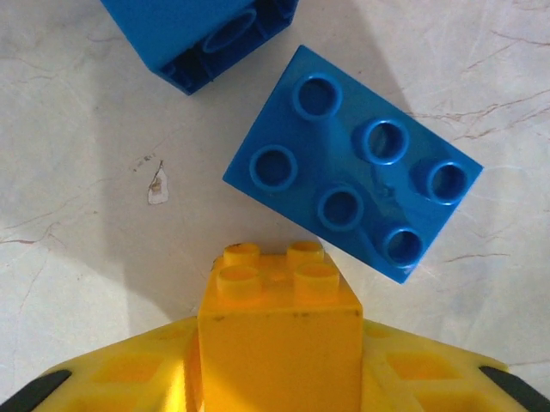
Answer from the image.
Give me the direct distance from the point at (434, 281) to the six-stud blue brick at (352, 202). 0.048 meters
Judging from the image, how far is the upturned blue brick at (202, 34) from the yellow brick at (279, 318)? 0.053 meters
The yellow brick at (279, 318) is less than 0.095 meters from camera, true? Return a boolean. True
